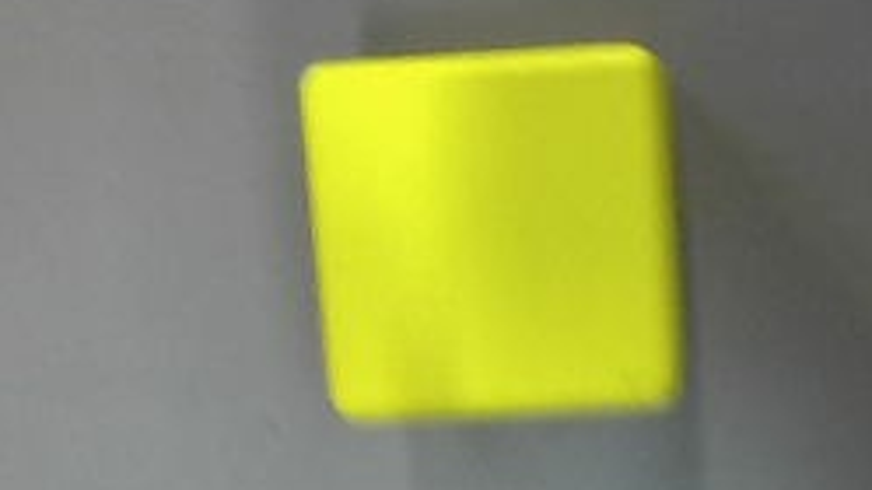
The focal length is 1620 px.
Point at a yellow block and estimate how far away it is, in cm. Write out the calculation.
Pixel: (492, 229)
Edges: (482, 50), (505, 416)
Apparent size = √((505 − 482)² + (416 − 50)²) = 367 px
True size ≈ 5.1 cm
Depth = focal length × true size / apparent size = 1620 × 5.1 / 367 = 22.5 cm
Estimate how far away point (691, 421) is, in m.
0.277
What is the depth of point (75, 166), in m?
0.274
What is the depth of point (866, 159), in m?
0.270
